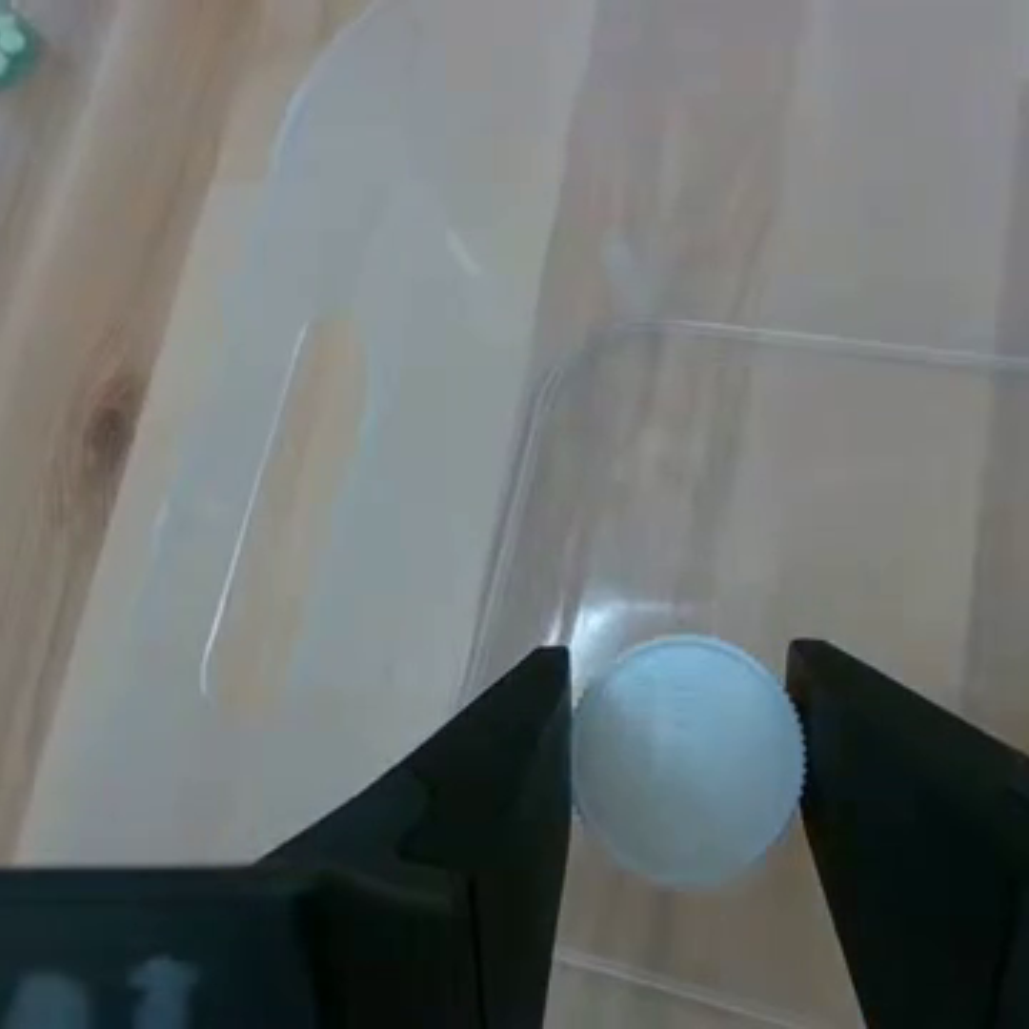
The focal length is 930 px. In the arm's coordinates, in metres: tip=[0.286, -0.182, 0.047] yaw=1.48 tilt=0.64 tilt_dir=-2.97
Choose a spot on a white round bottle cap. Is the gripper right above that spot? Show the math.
White round bottle cap: pixel (687, 744)
Going straight down, the gripper lands at: (676, 685)
Offset right in the picture ≈ 0.003 m
Offset up in the picture ≈ -0.007 m
Picture right, in the arm's axes = (cos(yaw), sin(yaw)) = (cos(1.48), sin(1.48)) = (0.091, 0.996)
Picture up, in the arm's axes = (-sin(yaw), cos(yaw)) = (-0.996, 0.091)
Move = offset right · picture right + offset up · picture up = 0.003 · (0.091, 0.996) + (-0.007) · (-0.996, 0.091) = (0.007, 0.002) m
New position = tip + move = (0.286, -0.182) + (0.007, 0.002) = (0.293, -0.180) m
Length of the move = √(0.007² + 0.002²) = 0.007 m
Lined up (within 0.02 m)? 0.007 < 0.02, so yes
